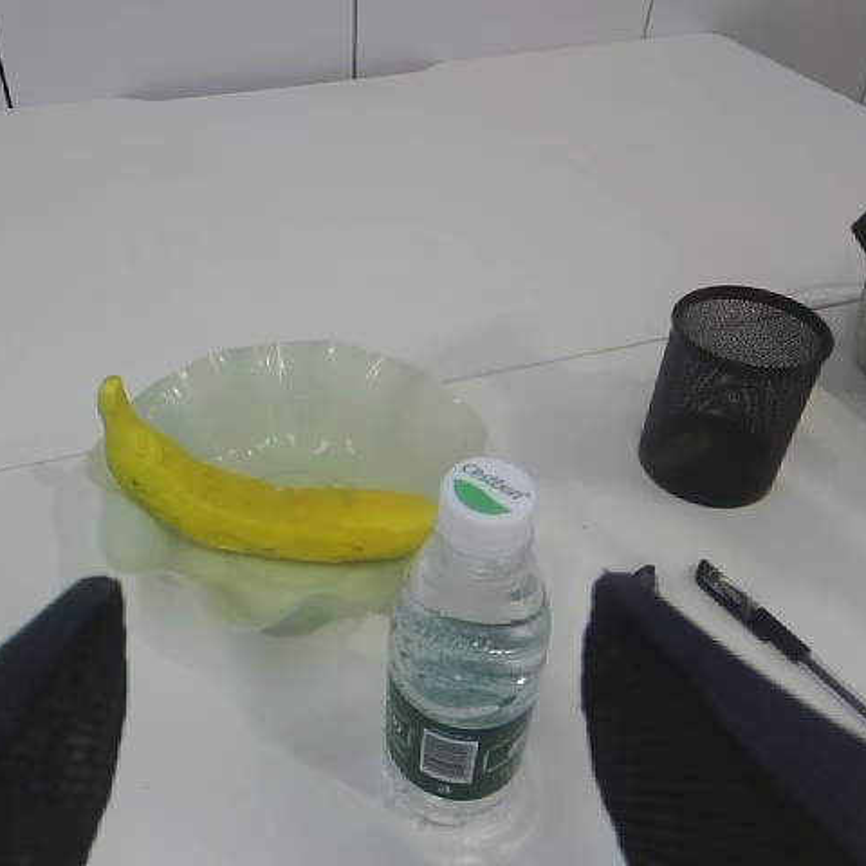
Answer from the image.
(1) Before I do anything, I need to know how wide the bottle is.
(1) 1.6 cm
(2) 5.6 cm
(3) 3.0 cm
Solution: 2
